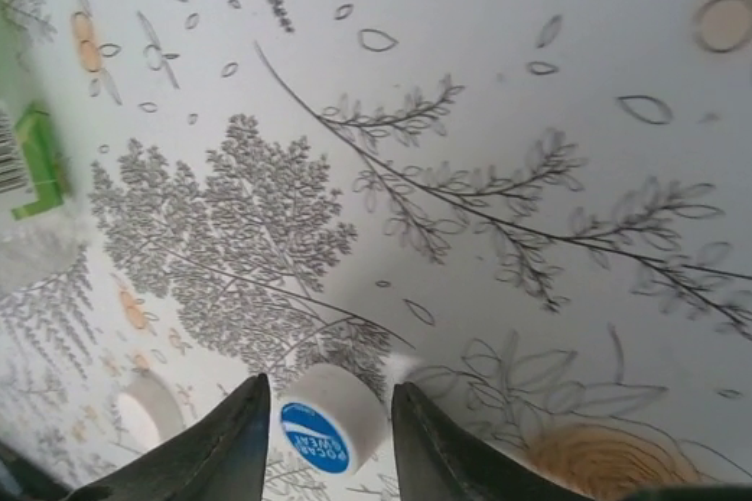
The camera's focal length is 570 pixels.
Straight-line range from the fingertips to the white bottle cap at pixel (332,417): 0.008 meters.
